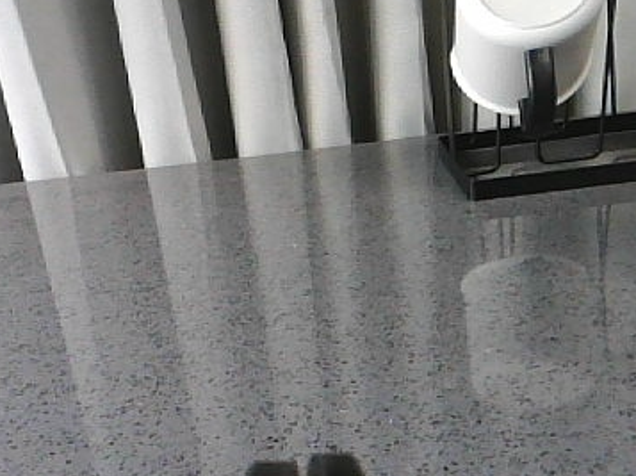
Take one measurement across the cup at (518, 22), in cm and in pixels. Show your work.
Physical size ≈ 8.4 cm
Opposite edges: (455, 18), (596, 28)
Apparent size = sqrt((596 - 455)^2 + (28 - 18)^2) = 141 px
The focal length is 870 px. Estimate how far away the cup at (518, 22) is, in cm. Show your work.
Distance = focal length * physical size / apparent size = 870 * 8.4 / 141 = 51.8 cm
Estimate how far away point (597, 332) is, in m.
0.399
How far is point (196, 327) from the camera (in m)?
0.451
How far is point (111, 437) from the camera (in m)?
0.362
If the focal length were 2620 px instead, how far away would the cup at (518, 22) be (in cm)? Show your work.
Distance = focal length * physical size / apparent size = 2620 * 8.4 / 141 = 156.1 cm
